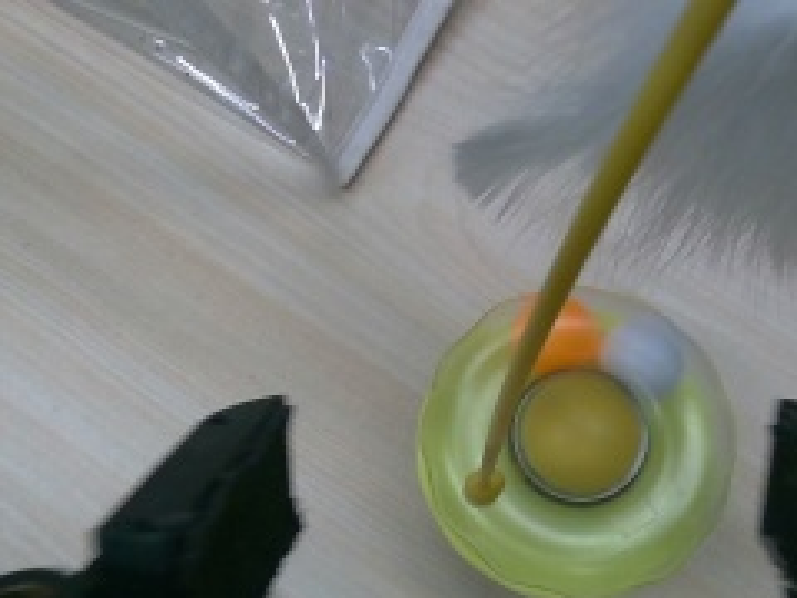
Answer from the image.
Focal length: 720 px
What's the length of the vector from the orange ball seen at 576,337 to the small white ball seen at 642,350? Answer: 1.8 cm.
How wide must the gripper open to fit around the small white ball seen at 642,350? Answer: 2.0 cm.
